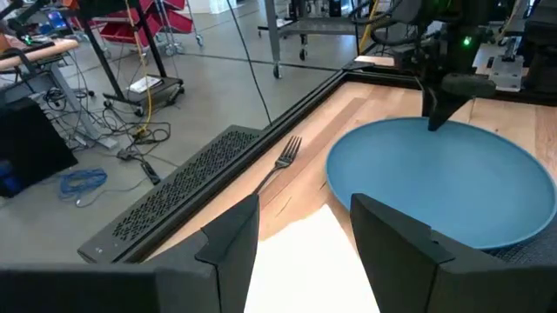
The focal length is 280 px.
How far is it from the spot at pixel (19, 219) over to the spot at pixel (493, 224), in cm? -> 223 cm
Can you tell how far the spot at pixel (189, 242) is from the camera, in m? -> 0.07 m
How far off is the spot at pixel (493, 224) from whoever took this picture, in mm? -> 302 mm
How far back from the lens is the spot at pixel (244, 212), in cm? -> 9 cm
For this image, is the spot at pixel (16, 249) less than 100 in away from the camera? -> yes
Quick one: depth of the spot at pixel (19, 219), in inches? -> 64 in
